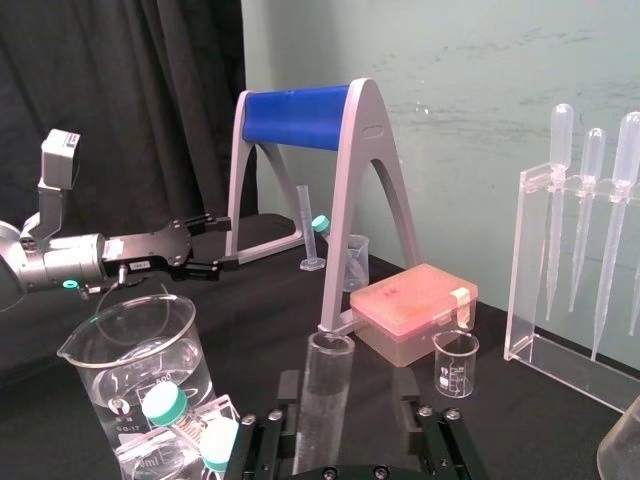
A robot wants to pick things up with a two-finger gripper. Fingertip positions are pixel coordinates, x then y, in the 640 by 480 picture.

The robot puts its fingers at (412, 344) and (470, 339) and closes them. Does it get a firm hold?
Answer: No

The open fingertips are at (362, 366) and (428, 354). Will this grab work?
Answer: No

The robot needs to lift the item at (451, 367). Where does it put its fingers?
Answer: [[421, 364], [490, 372]]

